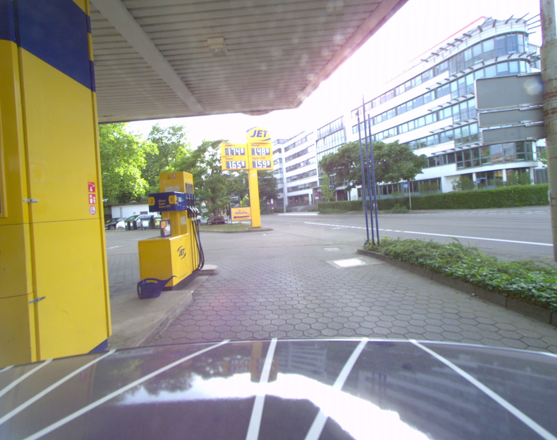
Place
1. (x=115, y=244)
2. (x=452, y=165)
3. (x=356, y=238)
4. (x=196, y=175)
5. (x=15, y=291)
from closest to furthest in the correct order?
(x=15, y=291) < (x=356, y=238) < (x=115, y=244) < (x=196, y=175) < (x=452, y=165)

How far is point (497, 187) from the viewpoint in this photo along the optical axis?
28.8 m

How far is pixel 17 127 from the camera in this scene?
6.31 ft

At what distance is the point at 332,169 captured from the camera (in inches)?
1493

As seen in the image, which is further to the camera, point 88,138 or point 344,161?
point 344,161

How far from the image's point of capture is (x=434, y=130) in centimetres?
3731

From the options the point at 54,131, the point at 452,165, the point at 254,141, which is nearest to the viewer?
the point at 54,131

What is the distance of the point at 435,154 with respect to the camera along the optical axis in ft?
124

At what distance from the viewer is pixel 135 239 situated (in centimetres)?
1920

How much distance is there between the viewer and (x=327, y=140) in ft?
199

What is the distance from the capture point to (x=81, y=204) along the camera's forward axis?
252cm

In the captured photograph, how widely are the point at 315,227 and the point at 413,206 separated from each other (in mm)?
17845

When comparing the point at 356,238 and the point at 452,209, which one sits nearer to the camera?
the point at 356,238

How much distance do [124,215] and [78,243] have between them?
38092 mm

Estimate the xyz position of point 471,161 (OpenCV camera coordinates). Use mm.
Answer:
(27955, -8500, 39003)

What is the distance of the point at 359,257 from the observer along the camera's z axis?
834 centimetres

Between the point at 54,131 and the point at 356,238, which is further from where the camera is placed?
the point at 356,238

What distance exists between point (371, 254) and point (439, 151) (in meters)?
36.7

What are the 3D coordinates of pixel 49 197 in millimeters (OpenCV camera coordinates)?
(-1877, -189, 2181)

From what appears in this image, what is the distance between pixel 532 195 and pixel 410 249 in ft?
82.8

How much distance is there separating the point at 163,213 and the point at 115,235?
2121 cm

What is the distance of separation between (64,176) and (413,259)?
20.5 feet

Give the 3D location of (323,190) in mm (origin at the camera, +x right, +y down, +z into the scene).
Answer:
(8707, -5784, 51916)
